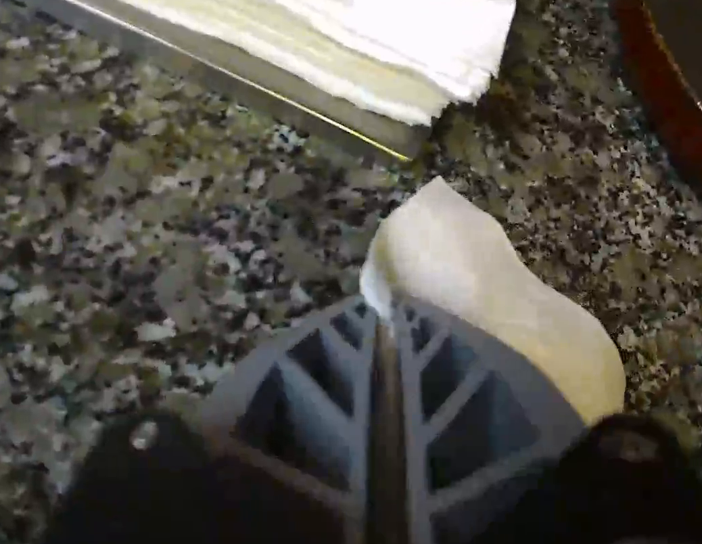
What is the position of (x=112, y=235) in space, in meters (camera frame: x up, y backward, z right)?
(0.008, -0.166, -0.060)

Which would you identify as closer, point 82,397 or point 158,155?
point 82,397

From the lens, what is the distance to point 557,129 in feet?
0.783

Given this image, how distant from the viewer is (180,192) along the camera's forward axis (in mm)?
177

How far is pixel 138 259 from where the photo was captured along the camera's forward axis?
0.546 feet

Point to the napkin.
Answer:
(496, 318)

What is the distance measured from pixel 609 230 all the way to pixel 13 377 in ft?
0.614

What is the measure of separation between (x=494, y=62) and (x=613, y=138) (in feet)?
0.316

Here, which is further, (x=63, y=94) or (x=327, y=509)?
(x=63, y=94)

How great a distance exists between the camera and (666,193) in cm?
24.7

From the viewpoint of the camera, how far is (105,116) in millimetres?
176

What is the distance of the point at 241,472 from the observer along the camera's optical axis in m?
0.078

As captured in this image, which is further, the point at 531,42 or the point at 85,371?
the point at 531,42

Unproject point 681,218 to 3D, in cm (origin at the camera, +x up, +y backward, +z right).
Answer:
(1.7, -24.5, 12.7)

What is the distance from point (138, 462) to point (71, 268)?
0.309 ft

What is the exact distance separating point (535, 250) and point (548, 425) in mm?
137

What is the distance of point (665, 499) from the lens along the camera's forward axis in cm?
6.9

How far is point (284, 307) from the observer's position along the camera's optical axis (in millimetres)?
176
